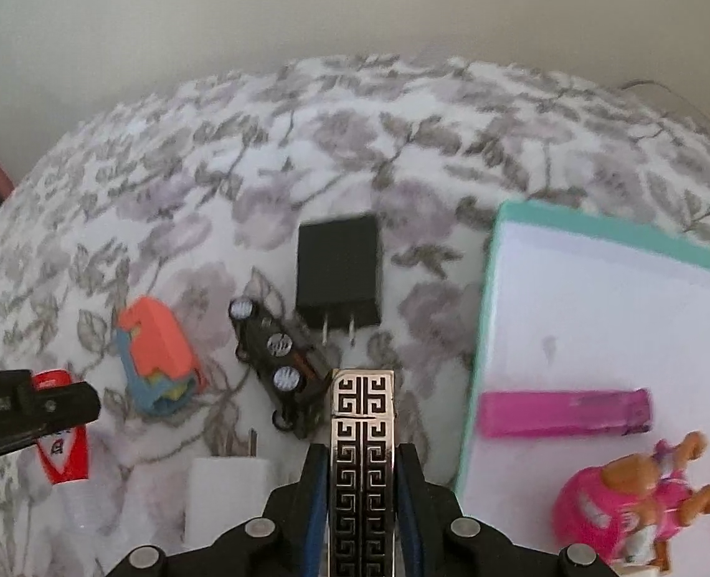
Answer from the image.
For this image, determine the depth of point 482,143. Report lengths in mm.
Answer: 263 mm
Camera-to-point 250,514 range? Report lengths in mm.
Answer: 120 mm
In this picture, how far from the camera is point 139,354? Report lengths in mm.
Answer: 185 mm
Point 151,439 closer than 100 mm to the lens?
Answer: No
